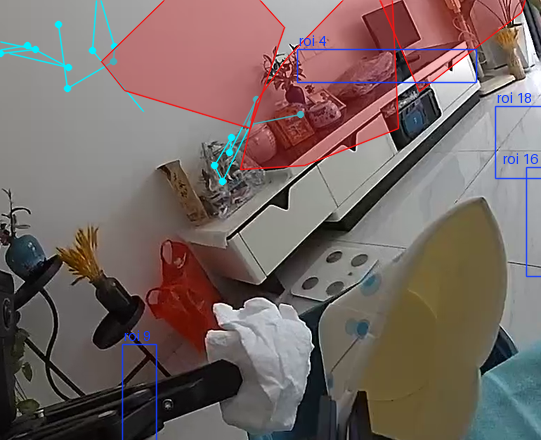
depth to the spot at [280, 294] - 6 feet
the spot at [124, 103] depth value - 5 feet
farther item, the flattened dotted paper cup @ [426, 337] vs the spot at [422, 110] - the spot at [422, 110]
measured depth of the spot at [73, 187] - 5 feet
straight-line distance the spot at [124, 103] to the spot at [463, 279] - 6 feet
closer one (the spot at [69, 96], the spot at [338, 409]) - the spot at [338, 409]
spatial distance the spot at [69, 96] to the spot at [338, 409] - 6 feet
